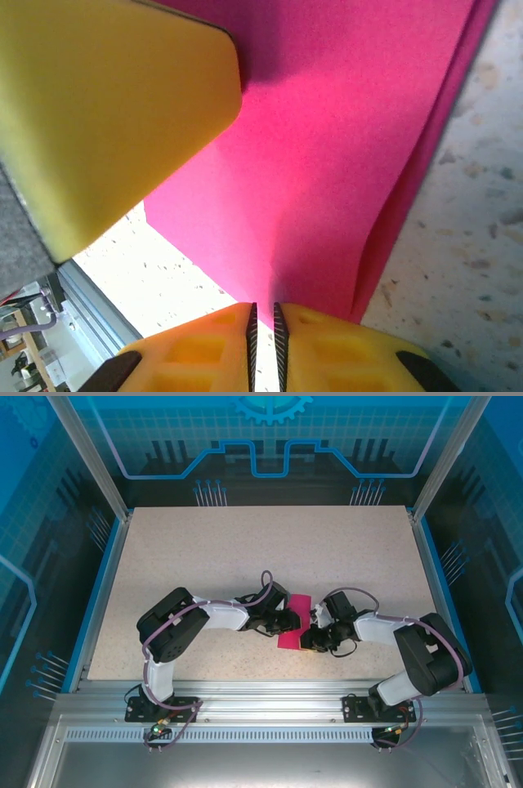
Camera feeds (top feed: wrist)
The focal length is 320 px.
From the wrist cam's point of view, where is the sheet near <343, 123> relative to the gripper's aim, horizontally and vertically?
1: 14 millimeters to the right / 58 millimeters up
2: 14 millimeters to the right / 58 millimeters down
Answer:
1
